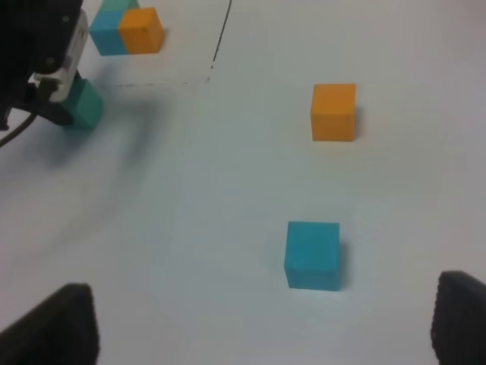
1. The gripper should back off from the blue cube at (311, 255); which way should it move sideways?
Left.
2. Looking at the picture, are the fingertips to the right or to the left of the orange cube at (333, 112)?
Left.
